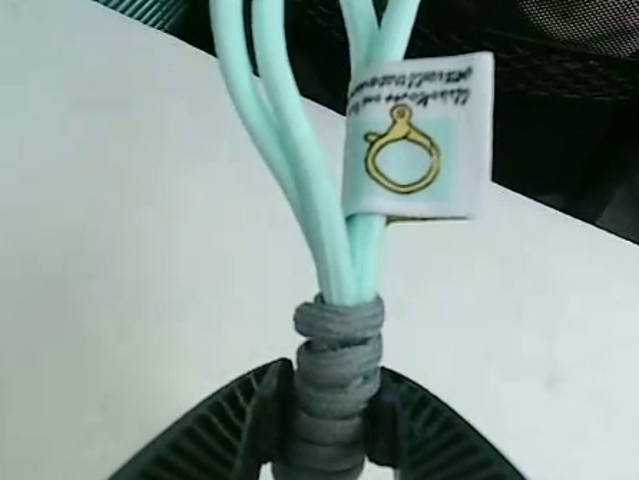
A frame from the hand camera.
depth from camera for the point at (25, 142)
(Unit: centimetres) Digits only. 38.4
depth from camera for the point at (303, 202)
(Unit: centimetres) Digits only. 12.7
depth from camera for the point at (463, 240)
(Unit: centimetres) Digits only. 39.1
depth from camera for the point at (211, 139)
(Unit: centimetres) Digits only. 40.1
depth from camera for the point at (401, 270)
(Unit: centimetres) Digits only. 37.8
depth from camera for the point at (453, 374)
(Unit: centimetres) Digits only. 35.3
